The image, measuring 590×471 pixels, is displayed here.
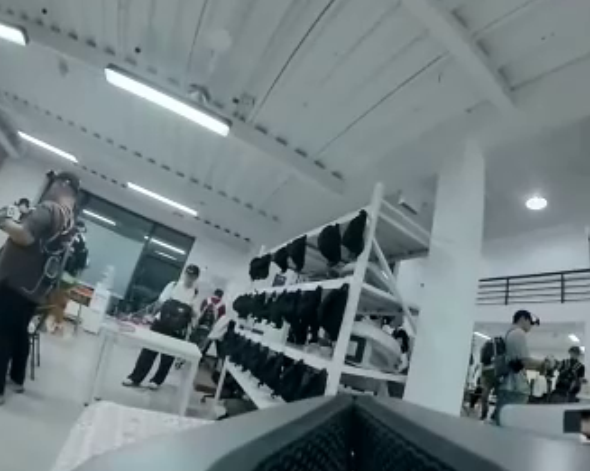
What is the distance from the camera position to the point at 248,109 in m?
2.553

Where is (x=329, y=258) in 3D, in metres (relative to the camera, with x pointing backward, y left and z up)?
(-1.570, -0.197, -0.136)

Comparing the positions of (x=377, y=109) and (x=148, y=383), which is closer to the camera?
(x=377, y=109)

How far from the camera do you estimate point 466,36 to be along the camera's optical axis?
119.4 centimetres

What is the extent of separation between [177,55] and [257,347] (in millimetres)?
2497

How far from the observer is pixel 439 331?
1.223 meters

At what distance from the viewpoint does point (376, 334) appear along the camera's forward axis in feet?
4.343

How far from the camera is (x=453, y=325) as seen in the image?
118.7 centimetres

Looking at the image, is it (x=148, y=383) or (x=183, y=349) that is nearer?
(x=183, y=349)

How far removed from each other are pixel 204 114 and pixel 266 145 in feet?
2.459

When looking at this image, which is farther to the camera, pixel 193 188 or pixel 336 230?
pixel 193 188

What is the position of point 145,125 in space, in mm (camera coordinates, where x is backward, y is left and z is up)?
(-3182, 1869, 1358)

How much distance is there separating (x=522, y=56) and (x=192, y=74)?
259.7cm

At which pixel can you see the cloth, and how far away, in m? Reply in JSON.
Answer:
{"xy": [118, 432], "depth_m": 0.666}

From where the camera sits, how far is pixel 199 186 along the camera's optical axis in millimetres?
4309

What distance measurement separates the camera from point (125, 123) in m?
3.234

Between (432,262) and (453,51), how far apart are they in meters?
1.246

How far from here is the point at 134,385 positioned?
8.641 feet
